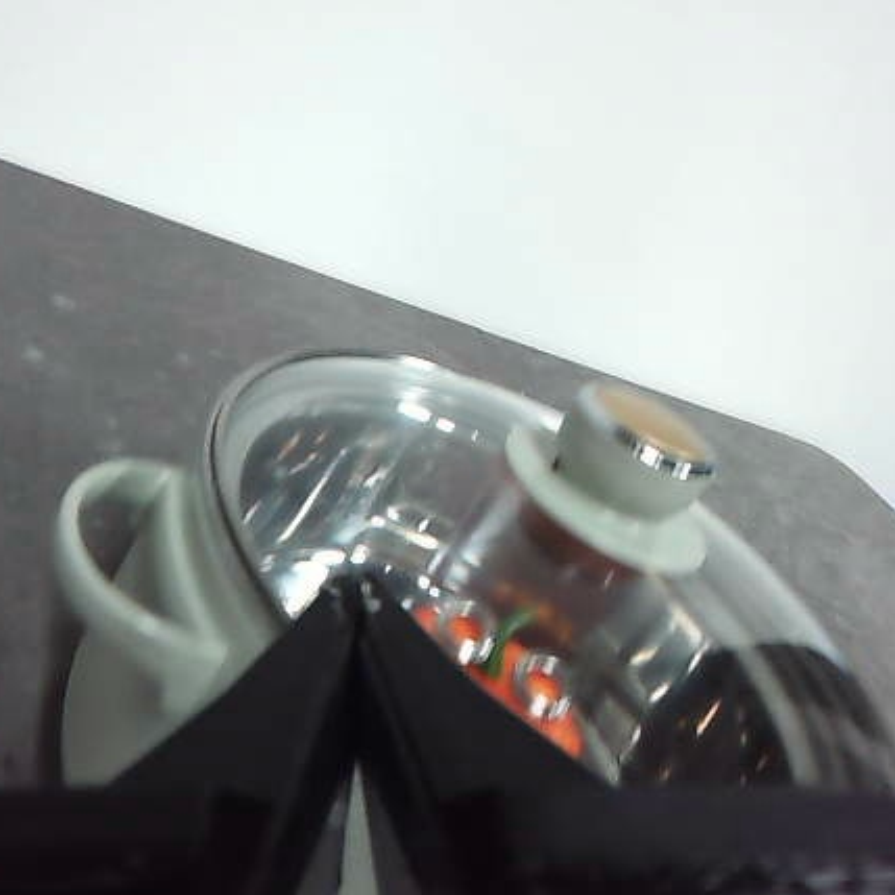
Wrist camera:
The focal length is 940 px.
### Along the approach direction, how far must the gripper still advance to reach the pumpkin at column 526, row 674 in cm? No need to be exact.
~18 cm

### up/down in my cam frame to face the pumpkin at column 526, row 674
Down

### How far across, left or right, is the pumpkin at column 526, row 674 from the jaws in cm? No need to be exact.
Right by 6 cm

